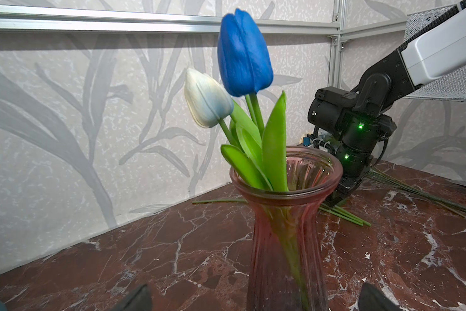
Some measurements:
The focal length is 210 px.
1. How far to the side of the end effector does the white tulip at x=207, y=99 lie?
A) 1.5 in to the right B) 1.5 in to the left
B)
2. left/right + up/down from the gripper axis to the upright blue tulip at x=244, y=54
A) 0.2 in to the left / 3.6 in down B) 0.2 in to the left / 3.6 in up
B)
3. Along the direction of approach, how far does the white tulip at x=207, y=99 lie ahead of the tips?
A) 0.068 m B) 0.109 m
B)
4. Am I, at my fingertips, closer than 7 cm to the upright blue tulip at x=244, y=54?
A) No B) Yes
A)
